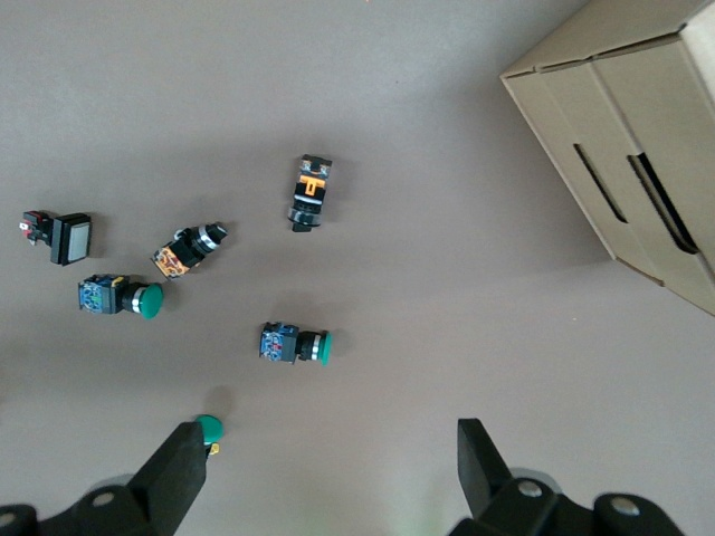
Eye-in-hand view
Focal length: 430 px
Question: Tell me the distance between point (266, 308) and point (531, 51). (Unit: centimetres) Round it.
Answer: Approximately 38 centimetres.

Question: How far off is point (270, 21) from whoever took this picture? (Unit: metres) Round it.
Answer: About 0.40 metres.

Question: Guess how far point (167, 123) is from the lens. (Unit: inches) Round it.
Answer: Approximately 17 inches.

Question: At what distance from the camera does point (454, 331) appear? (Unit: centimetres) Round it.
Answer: 51 centimetres.

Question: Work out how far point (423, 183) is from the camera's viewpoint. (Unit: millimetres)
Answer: 453 millimetres or so.

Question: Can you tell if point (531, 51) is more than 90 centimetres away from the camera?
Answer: No

